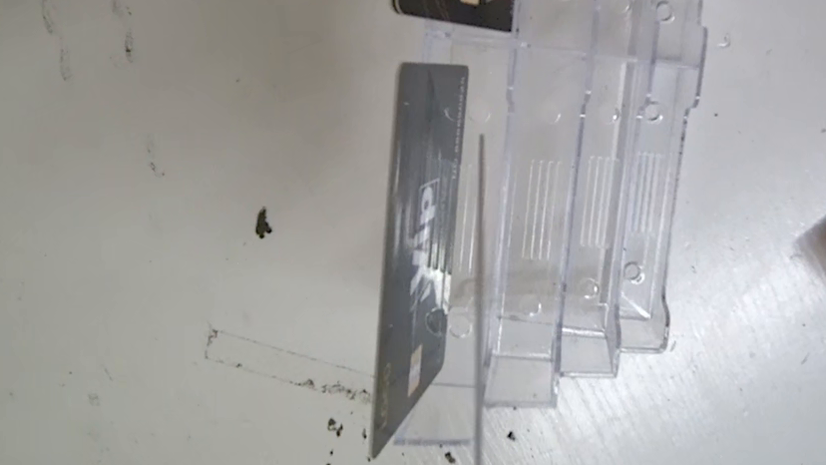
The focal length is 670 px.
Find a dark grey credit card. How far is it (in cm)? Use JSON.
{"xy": [432, 88], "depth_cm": 16.0}
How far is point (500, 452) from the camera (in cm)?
28.2
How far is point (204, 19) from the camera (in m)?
0.251
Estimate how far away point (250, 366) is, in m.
0.270
